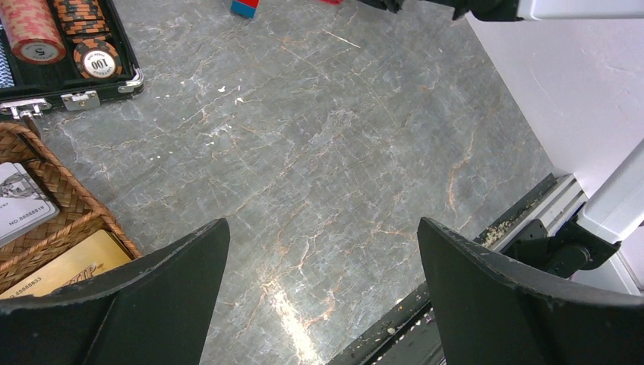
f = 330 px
[INFO] lateral correction for the gold card at (67, 267): Left 216 mm
[INFO] lateral correction for the pale card at (18, 201): Left 257 mm
[INFO] TCP approach distance the pale card at (18, 201): 83 mm
